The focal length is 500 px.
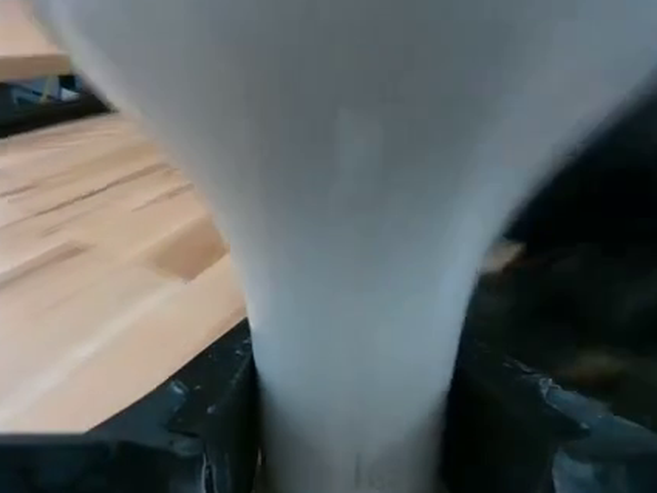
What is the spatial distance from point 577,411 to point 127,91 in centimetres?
6.8

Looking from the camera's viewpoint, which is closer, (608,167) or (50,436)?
(50,436)

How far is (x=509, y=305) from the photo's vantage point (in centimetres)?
14.5

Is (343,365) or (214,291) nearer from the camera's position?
(343,365)

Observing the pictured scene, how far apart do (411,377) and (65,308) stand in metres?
0.23

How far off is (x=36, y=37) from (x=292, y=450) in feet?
2.33

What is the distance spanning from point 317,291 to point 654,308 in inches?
4.29

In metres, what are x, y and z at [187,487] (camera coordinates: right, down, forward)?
(-0.015, 0.026, 0.052)

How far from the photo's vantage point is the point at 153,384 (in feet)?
0.71

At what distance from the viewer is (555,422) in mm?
64

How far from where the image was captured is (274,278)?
6.4 centimetres

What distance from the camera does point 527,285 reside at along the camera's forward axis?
0.475ft

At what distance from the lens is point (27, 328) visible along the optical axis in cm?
22.8

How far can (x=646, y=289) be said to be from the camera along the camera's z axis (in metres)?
0.13

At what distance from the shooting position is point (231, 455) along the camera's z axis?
2.79 inches

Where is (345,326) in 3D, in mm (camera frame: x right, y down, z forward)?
(2, 10, 64)

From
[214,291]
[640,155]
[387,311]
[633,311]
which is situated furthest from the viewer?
[214,291]

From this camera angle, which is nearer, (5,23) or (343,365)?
(343,365)

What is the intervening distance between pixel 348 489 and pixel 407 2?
0.217ft

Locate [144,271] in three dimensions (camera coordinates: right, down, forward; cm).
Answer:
(-11.1, 1.5, 29.2)

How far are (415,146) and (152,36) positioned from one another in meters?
0.03

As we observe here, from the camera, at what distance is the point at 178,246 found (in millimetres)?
325

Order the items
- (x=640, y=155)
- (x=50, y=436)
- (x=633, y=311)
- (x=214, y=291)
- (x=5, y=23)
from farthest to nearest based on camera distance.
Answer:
(x=5, y=23), (x=214, y=291), (x=633, y=311), (x=640, y=155), (x=50, y=436)
